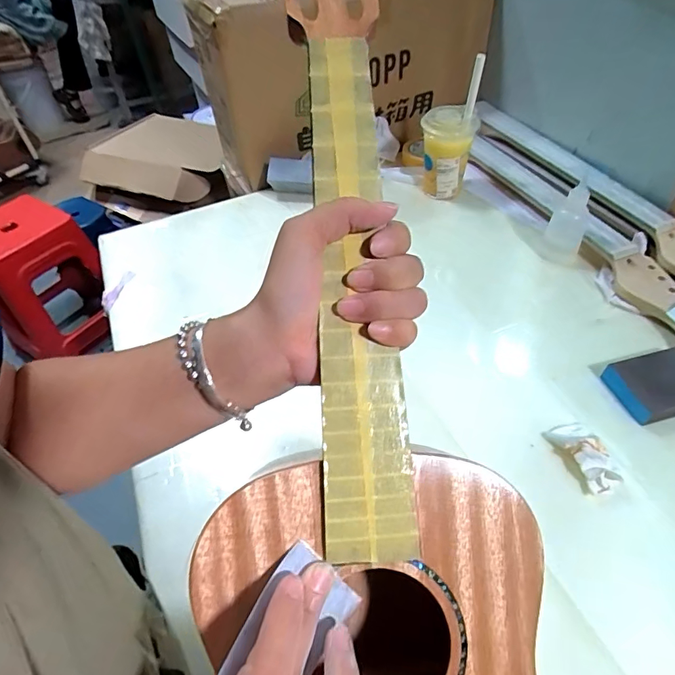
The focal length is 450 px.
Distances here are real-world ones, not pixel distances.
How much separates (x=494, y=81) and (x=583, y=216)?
0.378 metres

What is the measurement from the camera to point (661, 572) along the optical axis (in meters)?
0.390

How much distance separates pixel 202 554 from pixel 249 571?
0.024m

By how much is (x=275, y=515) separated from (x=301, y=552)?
2.1cm

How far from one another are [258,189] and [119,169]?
1.670ft

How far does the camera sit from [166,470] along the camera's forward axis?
18.87 inches

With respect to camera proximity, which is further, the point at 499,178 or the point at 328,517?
the point at 499,178

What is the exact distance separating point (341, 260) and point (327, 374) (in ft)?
0.202

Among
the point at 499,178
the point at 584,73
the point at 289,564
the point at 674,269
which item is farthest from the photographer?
the point at 584,73

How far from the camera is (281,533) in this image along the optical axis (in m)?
0.220

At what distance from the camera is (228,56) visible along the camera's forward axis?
0.694 metres

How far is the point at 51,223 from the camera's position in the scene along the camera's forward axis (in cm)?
138.6

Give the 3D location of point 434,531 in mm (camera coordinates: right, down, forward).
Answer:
(48, 96, 222)

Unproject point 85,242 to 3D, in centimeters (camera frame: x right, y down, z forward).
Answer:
(-78.5, -29.6, 139.9)

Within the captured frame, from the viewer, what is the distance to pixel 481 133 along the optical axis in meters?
0.871

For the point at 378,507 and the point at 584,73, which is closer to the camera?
the point at 378,507

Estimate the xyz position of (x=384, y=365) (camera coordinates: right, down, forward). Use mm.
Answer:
(24, 14, 232)

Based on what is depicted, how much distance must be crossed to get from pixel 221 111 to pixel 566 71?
73.3 centimetres

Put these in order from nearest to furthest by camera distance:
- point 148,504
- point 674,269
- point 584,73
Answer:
1. point 148,504
2. point 674,269
3. point 584,73

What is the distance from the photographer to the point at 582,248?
0.670 m

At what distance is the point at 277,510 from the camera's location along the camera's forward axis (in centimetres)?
22.2

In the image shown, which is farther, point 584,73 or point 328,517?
point 584,73

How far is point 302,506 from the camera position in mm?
223
